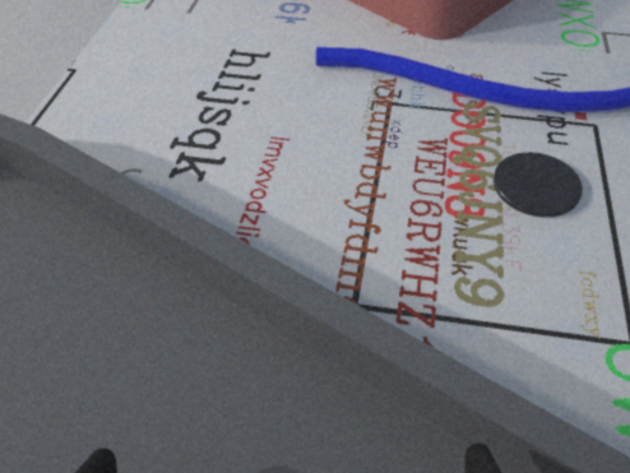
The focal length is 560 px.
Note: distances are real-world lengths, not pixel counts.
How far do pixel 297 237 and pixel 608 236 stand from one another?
8.7cm

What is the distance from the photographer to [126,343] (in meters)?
0.134

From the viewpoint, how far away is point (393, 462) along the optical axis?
0.373ft

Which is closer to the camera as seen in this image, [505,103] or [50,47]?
[505,103]

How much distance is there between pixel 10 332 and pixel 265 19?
0.501 ft

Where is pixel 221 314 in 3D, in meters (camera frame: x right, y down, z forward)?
(-0.023, 0.019, 0.138)

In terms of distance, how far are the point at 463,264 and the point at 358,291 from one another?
3.0 cm

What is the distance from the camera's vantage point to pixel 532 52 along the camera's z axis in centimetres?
21.1

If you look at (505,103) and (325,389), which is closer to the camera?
(325,389)

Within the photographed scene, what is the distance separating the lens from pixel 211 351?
0.132 m

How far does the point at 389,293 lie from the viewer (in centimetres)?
14.4

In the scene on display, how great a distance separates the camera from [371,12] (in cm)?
23.2

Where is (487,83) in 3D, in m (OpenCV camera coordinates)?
(0.058, -0.051, 0.189)

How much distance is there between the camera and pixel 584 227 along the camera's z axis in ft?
0.511

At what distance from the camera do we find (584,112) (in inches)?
7.40

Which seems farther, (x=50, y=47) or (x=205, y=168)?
(x=50, y=47)

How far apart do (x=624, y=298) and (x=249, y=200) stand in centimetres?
10.5
